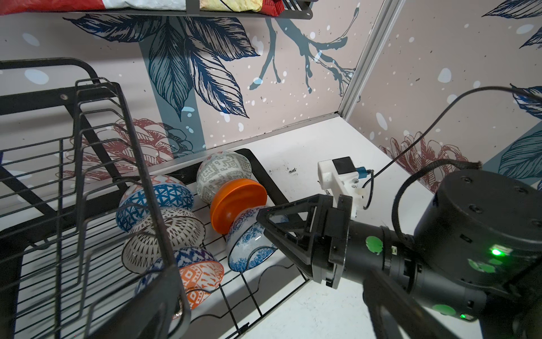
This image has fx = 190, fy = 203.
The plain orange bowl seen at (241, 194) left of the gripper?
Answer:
yes
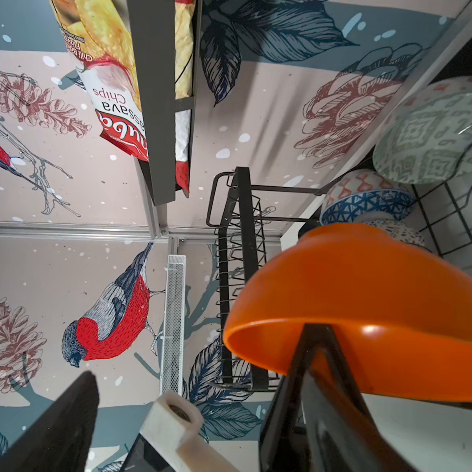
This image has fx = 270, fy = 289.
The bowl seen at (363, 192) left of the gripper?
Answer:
no
